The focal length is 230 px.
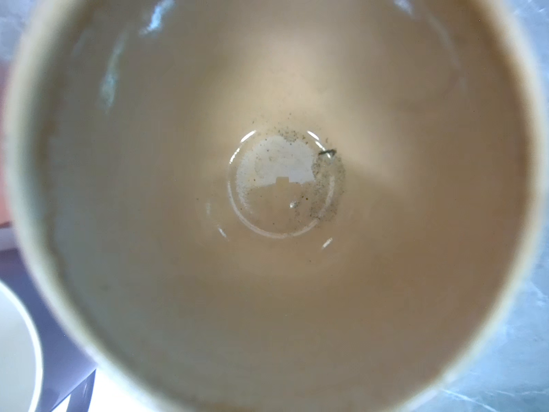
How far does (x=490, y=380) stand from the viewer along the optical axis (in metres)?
0.194

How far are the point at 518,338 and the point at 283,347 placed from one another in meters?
0.236

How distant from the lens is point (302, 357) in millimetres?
73

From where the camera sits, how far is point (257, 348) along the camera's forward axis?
7.9 cm

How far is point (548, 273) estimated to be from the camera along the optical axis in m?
0.191

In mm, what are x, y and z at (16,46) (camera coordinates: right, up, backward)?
(-209, 121, -184)

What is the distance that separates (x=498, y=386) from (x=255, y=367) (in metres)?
0.245

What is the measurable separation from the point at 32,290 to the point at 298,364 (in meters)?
0.124

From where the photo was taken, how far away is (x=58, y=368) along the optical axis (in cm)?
10.9

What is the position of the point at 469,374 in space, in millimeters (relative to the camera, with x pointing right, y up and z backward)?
(160, -130, -193)

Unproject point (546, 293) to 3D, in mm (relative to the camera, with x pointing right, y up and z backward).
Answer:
(225, -67, -192)

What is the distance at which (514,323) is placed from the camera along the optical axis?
0.193 meters

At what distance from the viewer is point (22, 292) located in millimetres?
103

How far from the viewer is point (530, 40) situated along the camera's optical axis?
187mm

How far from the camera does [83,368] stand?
0.422 ft
